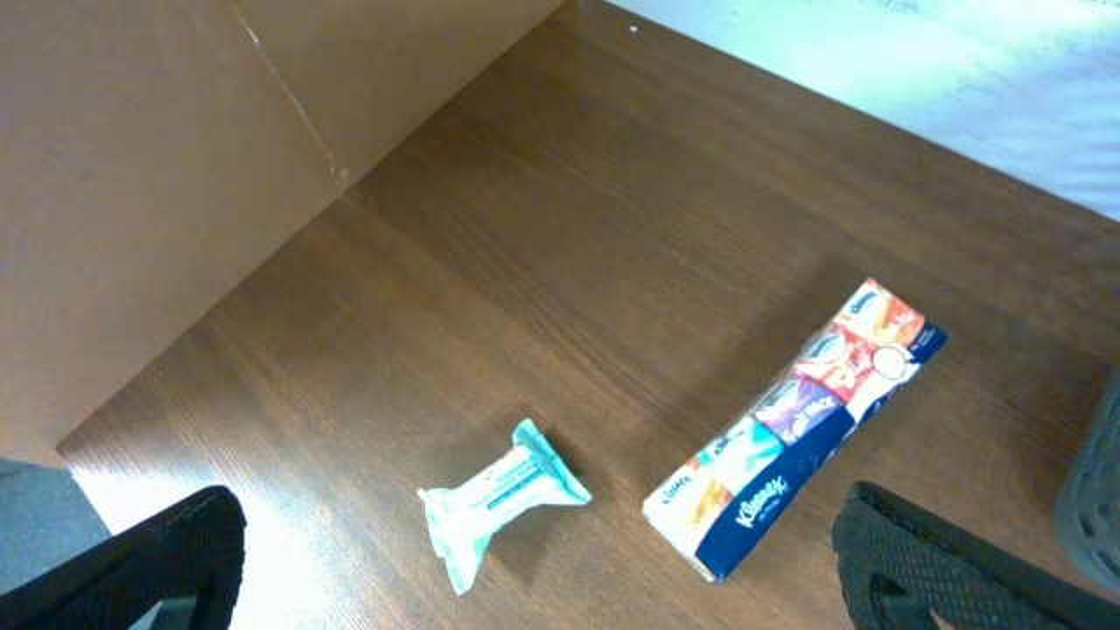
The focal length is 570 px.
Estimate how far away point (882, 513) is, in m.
0.086
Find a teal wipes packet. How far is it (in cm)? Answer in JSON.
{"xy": [527, 480], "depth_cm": 43.7}
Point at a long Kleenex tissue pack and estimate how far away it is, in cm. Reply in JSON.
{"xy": [713, 506], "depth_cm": 40.3}
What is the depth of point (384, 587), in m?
0.458
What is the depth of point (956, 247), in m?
0.534
